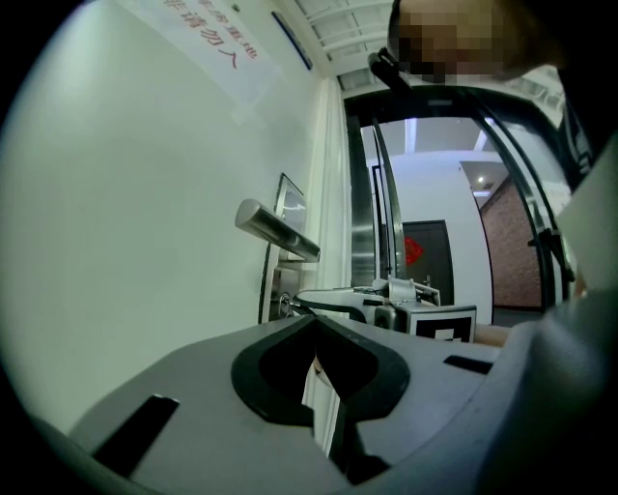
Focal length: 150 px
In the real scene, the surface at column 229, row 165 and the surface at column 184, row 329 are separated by 173 mm, point to point.
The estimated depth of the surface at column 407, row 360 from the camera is 47 mm.
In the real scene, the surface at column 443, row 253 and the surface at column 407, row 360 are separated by 5336 mm, point to point.
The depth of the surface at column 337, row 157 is 385 mm.
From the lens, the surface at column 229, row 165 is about 141 mm away.
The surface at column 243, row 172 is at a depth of 160 mm.
